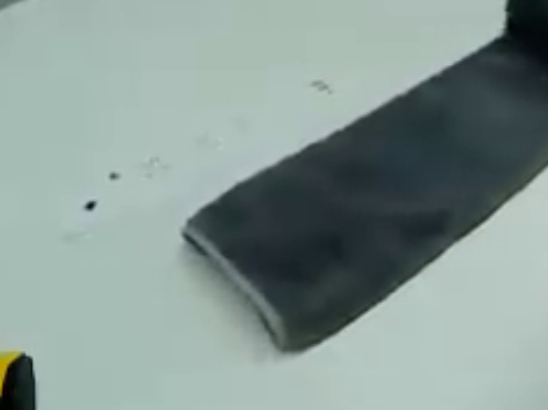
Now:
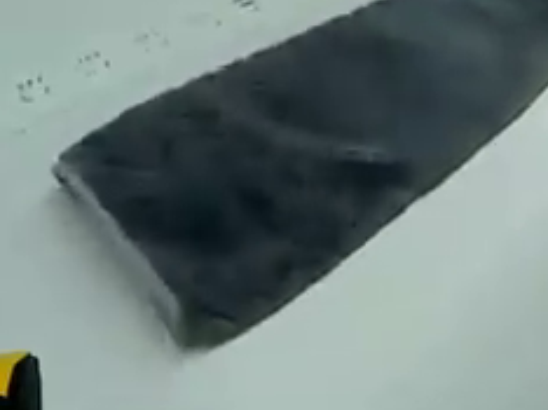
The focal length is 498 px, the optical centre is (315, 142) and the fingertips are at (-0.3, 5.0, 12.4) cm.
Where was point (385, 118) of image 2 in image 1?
[433, 179]
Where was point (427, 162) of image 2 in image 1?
[462, 214]
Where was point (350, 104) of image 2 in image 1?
[405, 170]
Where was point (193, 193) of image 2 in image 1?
[289, 242]
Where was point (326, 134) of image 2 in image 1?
[387, 195]
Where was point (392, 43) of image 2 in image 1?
[440, 117]
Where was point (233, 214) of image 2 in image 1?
[317, 257]
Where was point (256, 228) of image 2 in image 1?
[334, 266]
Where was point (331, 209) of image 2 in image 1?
[387, 253]
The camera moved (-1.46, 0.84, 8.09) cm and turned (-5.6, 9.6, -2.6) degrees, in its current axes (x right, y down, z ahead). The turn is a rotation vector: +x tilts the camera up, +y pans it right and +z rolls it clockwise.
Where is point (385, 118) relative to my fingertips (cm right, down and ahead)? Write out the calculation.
Same point in image 1: (433, 179)
Lens distortion: small
Corrected for the turn = (433, 179) rotated by (5.6, -9.6, 2.6) degrees = (347, 133)
Disparity in x = 347 - 385 = -38 px
Pixels from centre = 347 - 315 = 32 px
Depth = (focal length · move right - pixels from centre · move ahead) / disparity = (498 · (-1.46) - 32 · 8.09) / (-38) = (-727.08 - 258.88) / (-38) = -985.96 / (-38) = 25.9 cm
Right of the camera = (x - centre x) · depth / focal length = (385 - 315) · 25.9 / 498 = 3.6 cm
Down from the camera = (y - centre y) · depth / focal length = (118 - 142) · 25.9 / 498 = -1.2 cm
Offset = (right, down, depth) - fingertips = (3.6, -1.2, 25.9) - (-0.3, 5.0, 12.4) = (3.9, -6.2, 13.5) cm
Between the fingers? no
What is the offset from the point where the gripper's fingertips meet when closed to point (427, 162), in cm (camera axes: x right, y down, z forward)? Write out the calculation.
Same point in image 1: (462, 214)
Lens distortion: too large to triangulate
Depth by eye ≈ 24.5 cm
Right of the camera = (x - centre x) · depth / focal length = (427 - 315) · 24.5 / 498 = 5.5 cm
Down from the camera = (y - centre y) · depth / focal length = (162 - 142) · 24.5 / 498 = 1.0 cm
Offset = (right, down, depth) - fingertips = (5.5, 1.0, 24.5) - (-0.3, 5.0, 12.4) = (5.8, -4.0, 12.1) cm
Between the fingers? no
